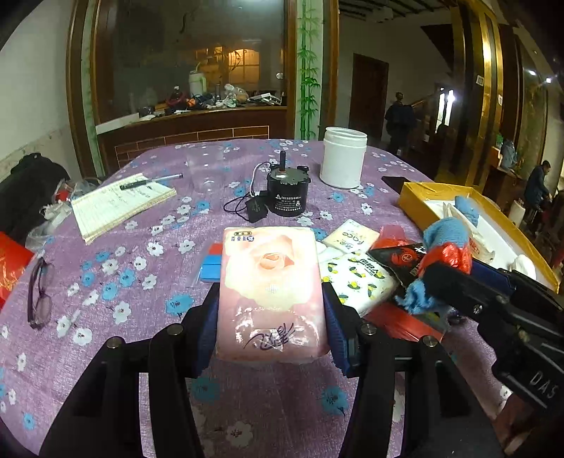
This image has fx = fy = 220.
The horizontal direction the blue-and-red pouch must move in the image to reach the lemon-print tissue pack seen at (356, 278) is right.
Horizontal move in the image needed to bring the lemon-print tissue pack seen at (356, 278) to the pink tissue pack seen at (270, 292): left.
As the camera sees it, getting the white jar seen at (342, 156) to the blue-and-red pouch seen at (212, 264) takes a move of 18.6 cm to the left, 16.6 cm down and 15.1 cm back.
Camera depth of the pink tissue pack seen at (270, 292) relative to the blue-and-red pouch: closer.
